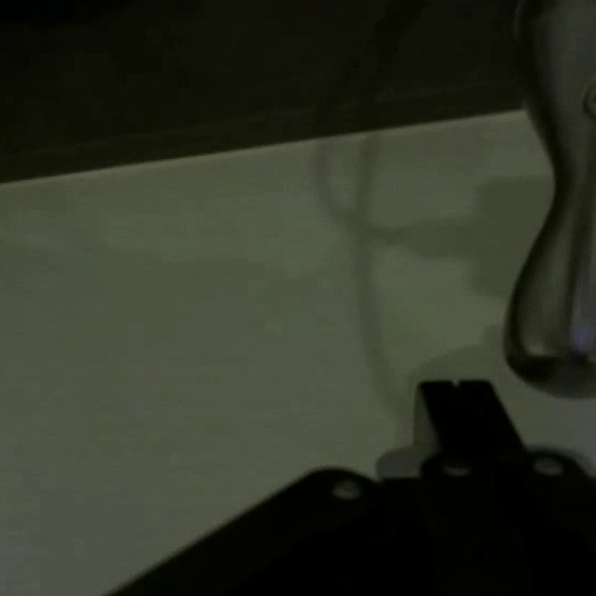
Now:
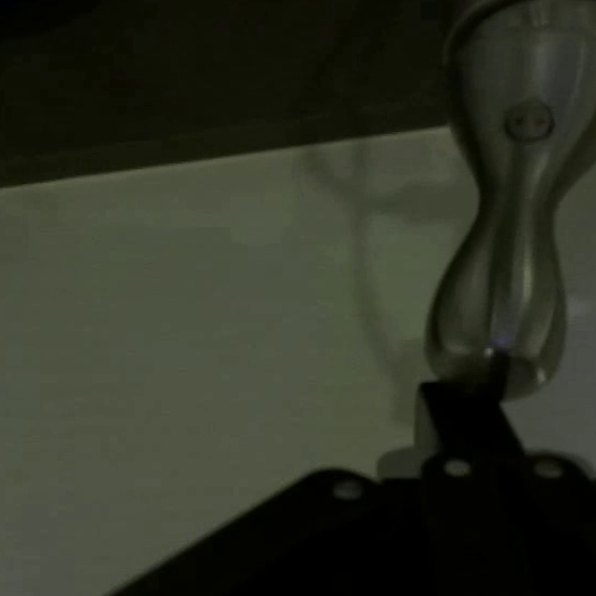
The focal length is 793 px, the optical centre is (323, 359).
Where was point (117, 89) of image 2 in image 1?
[164, 77]
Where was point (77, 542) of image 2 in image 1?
[115, 536]
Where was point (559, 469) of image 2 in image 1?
on the gripper
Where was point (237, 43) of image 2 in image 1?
[287, 31]
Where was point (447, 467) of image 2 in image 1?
on the gripper
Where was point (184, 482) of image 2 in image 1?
[226, 476]
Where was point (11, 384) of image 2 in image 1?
[50, 374]
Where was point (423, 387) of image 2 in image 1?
on the gripper
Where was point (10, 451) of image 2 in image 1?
[48, 442]
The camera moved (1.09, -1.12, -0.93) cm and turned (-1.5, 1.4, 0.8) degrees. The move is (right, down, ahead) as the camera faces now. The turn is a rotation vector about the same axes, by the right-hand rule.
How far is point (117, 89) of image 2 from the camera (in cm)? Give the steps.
Match in image 1: (164, 77)
Lens distortion: small
Without the rotation = (164, 77) rotated by (1.5, -1.4, -0.8) degrees = (138, 54)
Shift in y = 54 - 89 = -35 px
Pixels from centre = 54 - 359 = -305 px
Depth = (focal length · move down - pixels from centre · move ahead) / shift = (793 · (-1.12) - (-305) · (-0.93)) / (-35) = (-888.16 - 283.65) / (-35) = -1171.81 / (-35) = 33.5 cm
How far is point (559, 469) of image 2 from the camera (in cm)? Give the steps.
Match in image 1: it moves with the camera, so can't triangulate
Depth ≈ 12.8 cm
